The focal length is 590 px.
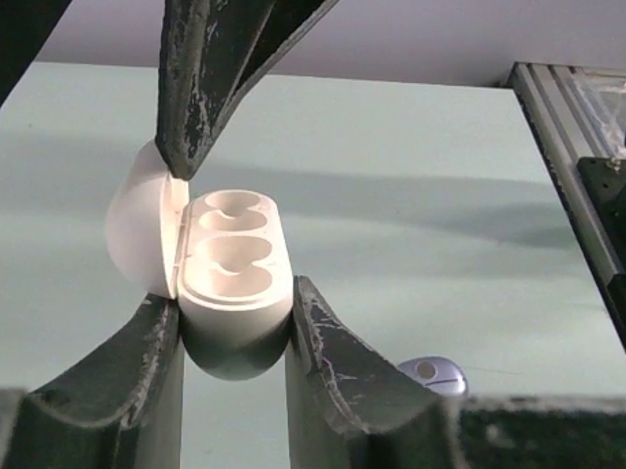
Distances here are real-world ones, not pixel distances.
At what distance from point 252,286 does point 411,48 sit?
0.778 meters

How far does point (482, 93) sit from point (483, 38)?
86mm

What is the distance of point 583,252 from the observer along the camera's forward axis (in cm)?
61.2

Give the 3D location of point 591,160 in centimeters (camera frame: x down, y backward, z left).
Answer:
(-8.4, -69.2, -31.0)

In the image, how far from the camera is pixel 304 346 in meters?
0.099

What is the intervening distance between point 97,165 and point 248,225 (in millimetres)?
551

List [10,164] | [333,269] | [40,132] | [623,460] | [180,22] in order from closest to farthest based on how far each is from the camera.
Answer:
[623,460], [180,22], [333,269], [10,164], [40,132]

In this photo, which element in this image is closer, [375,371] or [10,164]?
[375,371]

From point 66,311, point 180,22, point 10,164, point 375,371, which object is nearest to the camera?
point 375,371

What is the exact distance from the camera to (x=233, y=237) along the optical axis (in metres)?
0.121

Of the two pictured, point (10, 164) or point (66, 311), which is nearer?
point (66, 311)

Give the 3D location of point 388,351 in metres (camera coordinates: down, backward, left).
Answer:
(0.098, -0.508, -0.061)

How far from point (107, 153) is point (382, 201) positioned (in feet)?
1.020

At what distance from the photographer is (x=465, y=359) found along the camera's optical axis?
51.1 cm

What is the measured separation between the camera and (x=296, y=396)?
0.357 feet

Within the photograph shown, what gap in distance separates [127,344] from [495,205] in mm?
597

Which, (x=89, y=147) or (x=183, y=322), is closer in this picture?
(x=183, y=322)

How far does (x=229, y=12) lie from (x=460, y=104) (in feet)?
2.274

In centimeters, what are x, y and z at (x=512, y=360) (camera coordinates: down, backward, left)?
(10.5, -51.5, -16.5)

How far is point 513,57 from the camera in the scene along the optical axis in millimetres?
846

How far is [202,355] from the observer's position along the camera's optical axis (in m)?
0.117

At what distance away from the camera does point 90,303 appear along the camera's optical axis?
0.504m

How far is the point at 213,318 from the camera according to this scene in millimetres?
112
